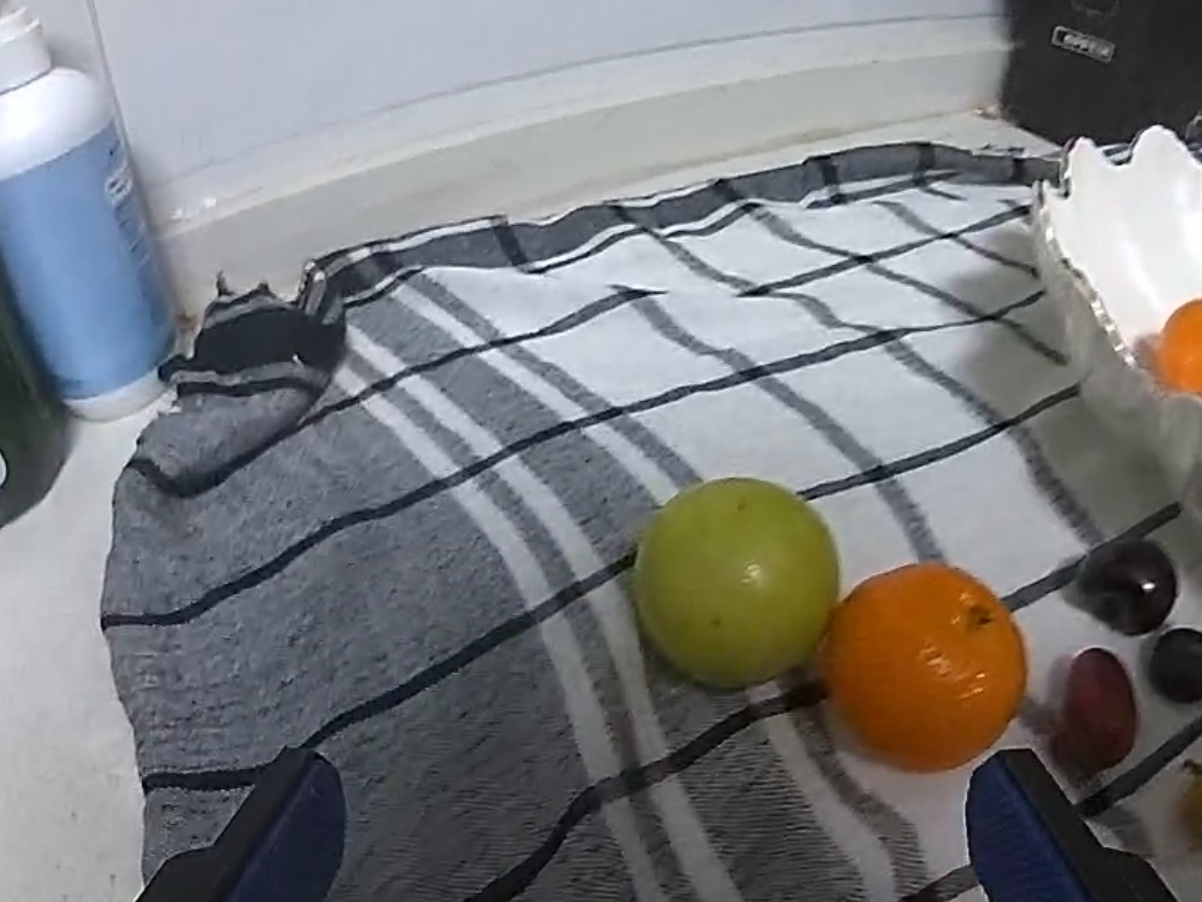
In the picture, if the green fruit at (735, 574) slid a little to the left, would the sideways gap between the green fruit at (735, 574) and the large orange at (924, 661) widen?
Answer: Yes.
Suppose the picture is shown in a mirror. Does the large orange at (924, 661) then appear on the right?
Answer: No.
